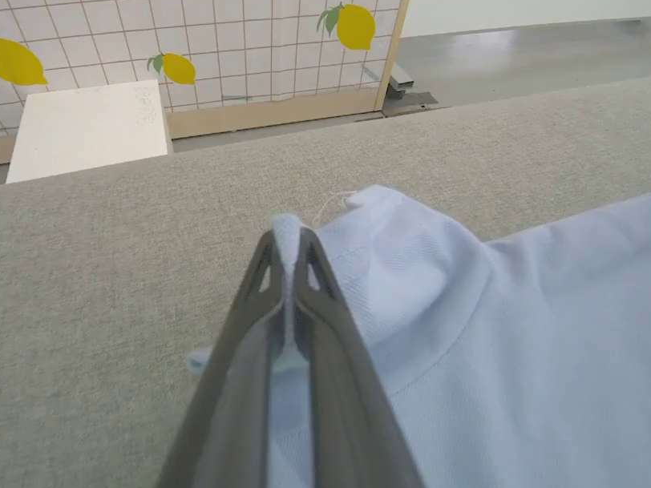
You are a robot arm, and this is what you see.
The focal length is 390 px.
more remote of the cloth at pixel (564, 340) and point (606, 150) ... point (606, 150)
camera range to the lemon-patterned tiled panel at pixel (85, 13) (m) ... 0.522
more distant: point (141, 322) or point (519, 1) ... point (519, 1)
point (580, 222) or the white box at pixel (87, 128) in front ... point (580, 222)
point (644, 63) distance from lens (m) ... 1.216
